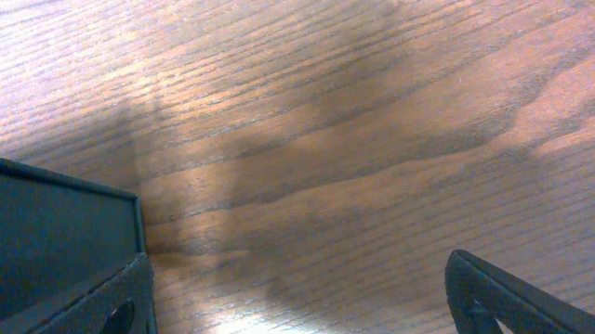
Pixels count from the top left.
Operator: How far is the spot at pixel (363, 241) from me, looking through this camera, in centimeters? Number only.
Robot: 13.7
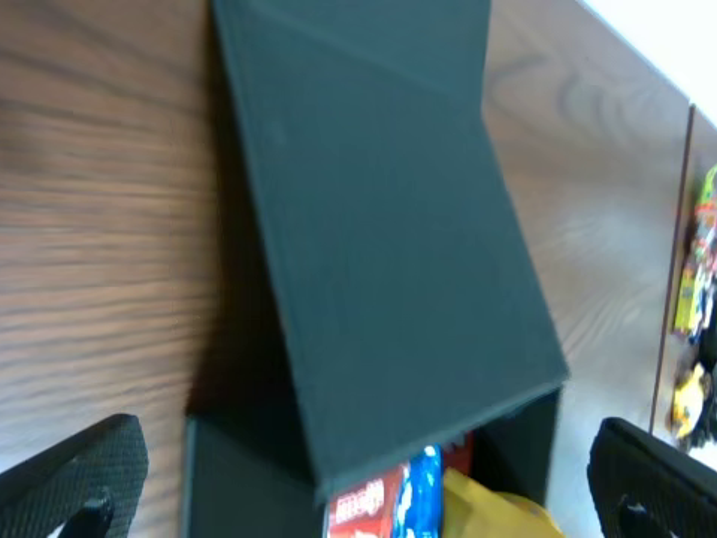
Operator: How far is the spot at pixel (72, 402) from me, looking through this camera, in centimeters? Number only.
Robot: 16.6
